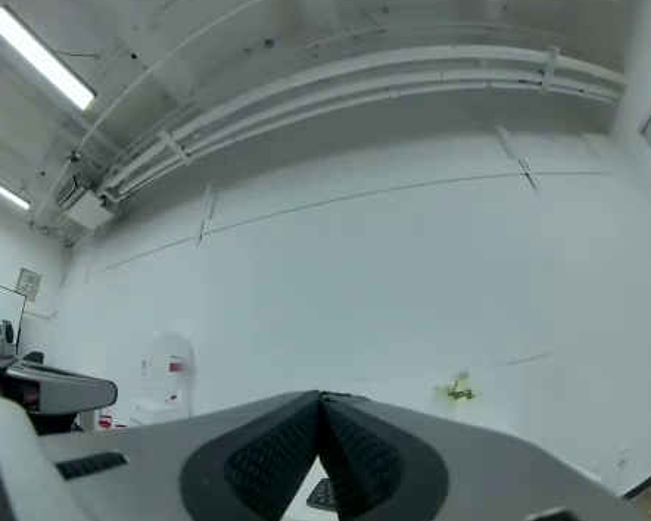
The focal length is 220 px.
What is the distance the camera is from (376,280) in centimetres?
112.3

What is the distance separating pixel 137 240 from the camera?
2.013 m

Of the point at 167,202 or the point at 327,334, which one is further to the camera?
the point at 167,202

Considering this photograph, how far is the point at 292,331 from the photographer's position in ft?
3.706

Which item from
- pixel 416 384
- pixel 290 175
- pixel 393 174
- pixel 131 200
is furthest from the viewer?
pixel 131 200

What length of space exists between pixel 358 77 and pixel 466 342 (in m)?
1.636

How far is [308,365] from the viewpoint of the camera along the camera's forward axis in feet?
3.400

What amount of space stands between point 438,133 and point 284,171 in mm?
1208

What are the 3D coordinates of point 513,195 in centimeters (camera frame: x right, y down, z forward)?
(111.3, -41.0, 109.1)

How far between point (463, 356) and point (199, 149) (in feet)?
7.403

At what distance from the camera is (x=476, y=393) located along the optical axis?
77.8 cm

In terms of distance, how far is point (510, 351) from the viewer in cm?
80.5

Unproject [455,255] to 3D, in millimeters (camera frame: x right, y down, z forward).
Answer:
(668, -35, 1057)

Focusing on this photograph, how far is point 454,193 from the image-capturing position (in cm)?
120.0

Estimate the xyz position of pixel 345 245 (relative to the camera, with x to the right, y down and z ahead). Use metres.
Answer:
(0.112, -0.088, 1.252)

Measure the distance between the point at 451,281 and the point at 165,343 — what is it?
5.349 feet

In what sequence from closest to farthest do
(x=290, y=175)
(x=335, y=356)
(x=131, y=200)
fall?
1. (x=335, y=356)
2. (x=290, y=175)
3. (x=131, y=200)

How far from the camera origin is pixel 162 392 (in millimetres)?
998

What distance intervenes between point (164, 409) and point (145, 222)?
6.797 feet

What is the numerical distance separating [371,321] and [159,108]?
307.6 cm

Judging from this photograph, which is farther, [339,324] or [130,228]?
[130,228]

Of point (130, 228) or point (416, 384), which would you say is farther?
point (130, 228)

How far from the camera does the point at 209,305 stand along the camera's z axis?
1.349 meters
